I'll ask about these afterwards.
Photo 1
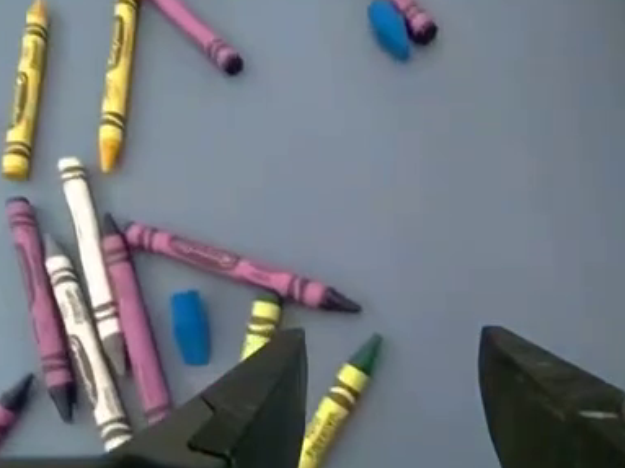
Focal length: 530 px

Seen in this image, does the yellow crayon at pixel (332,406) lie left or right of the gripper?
left
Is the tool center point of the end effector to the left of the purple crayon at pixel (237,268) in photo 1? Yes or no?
no
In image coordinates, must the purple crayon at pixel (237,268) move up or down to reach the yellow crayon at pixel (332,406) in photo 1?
down
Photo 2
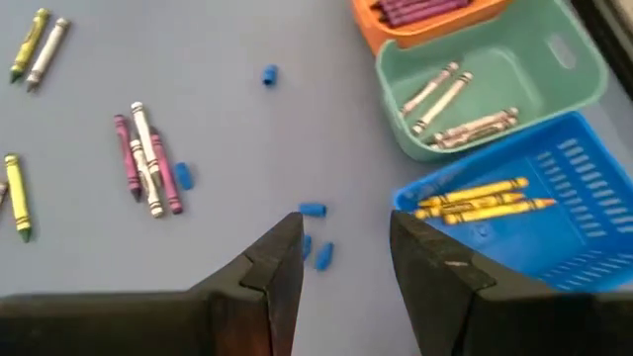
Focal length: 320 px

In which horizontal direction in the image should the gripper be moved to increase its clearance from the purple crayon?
right
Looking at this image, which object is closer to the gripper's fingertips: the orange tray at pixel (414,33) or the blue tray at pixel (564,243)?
the orange tray
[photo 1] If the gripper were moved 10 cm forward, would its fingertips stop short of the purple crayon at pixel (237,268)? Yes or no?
no
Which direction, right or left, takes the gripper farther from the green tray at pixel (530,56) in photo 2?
left
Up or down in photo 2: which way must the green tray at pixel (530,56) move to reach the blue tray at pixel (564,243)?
down
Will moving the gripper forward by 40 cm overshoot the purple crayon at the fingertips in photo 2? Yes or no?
yes
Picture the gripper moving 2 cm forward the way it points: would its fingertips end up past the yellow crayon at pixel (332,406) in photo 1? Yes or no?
no
